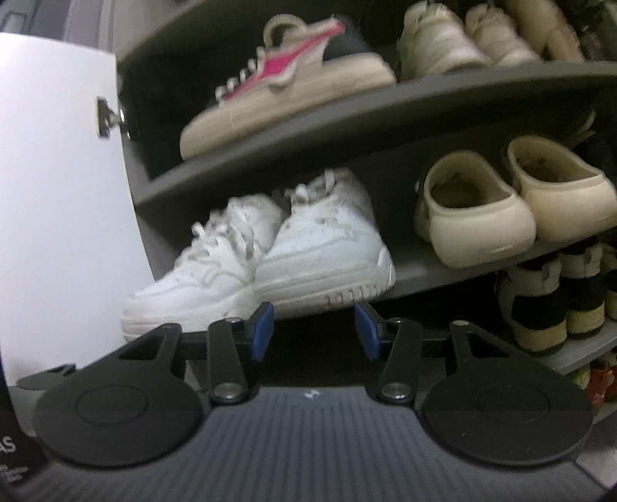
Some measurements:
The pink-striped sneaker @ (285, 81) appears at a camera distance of 25 cm.
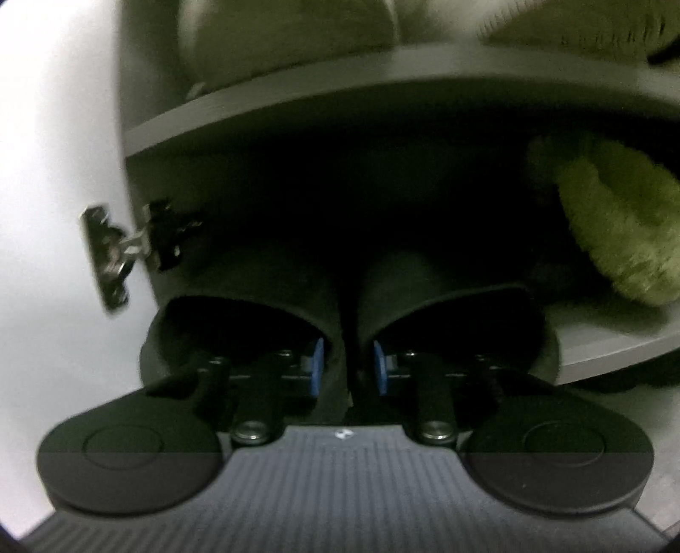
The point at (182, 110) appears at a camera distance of 14 cm.
